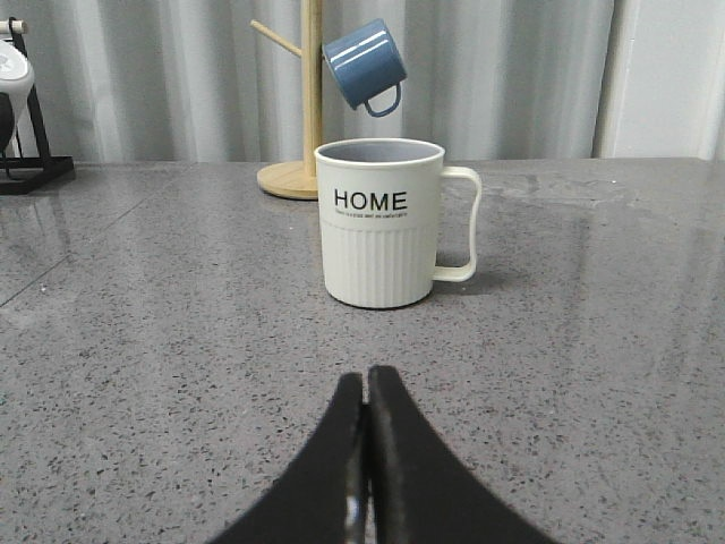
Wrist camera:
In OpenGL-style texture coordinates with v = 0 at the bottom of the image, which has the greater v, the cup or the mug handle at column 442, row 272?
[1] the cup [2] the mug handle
1
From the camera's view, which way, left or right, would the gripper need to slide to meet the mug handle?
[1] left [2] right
2
